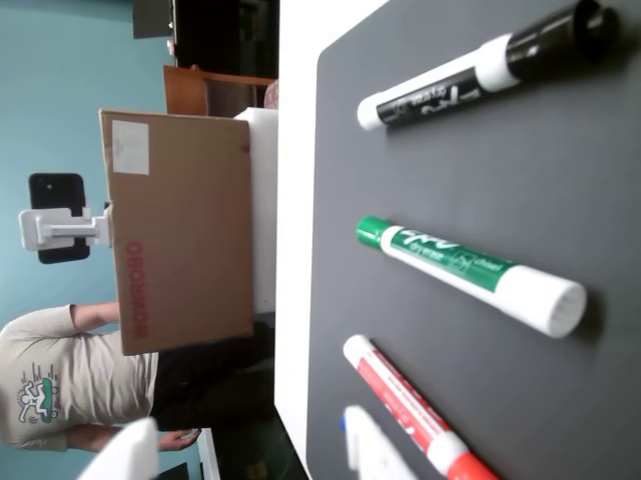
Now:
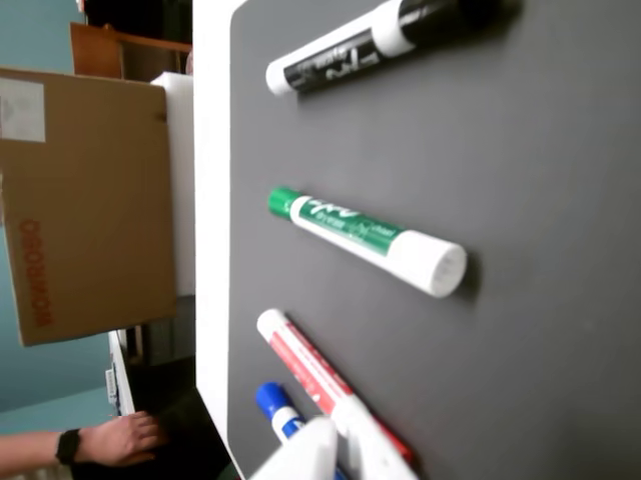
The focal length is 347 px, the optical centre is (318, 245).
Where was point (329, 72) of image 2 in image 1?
[424, 108]
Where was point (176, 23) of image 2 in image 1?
[252, 59]
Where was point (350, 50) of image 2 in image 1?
[449, 87]
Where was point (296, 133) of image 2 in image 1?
[385, 164]
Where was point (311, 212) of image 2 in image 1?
[405, 242]
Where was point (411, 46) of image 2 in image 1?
[516, 81]
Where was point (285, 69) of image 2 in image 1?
[378, 106]
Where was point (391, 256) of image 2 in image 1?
[499, 292]
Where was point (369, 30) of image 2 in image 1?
[472, 68]
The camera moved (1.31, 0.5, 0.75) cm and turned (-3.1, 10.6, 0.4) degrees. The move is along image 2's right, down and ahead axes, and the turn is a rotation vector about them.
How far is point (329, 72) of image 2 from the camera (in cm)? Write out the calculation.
Same point in image 1: (424, 108)
Lens distortion: small
Corrected for the turn = (424, 108) rotated by (3.1, -10.6, -0.4) degrees = (357, 91)
Parallax in x = 357 - 329 = 28 px
Pixels from centre = 357 - 318 = 39 px
Depth = (focal length * move right - pixels from centre * move ahead) / parallax = (347 * 1.31 - 39 * 0.75) / 28 = (454.57 - 29.25) / 28 = 425.32 / 28 = 15.2 cm
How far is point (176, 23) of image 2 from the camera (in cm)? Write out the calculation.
Same point in image 1: (252, 59)
Lens distortion: small
Corrected for the turn = (252, 59) rotated by (3.1, -10.6, -0.4) degrees = (177, 23)
Parallax in x = 177 - 176 = 1 px, too small to triangulate
Depth by eye: about 262.7 cm
